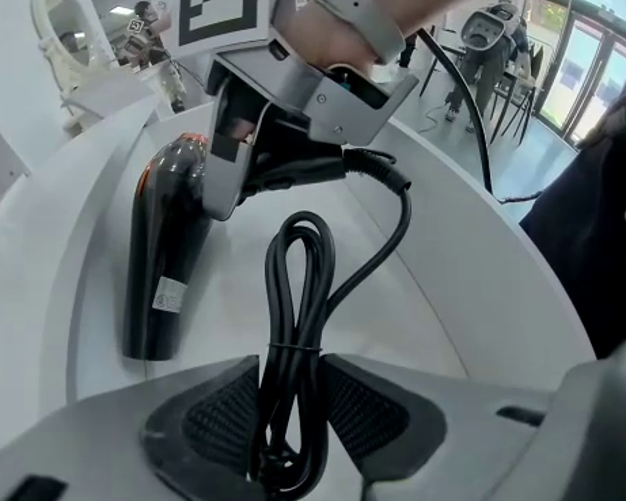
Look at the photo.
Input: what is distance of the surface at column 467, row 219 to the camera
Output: 0.133 m.
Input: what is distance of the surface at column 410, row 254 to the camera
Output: 0.200 m.
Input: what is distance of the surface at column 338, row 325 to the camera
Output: 0.179 m.
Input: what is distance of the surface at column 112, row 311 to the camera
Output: 0.127 m.
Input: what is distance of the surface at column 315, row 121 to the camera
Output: 0.126 m.
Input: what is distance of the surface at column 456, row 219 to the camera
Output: 0.141 m.
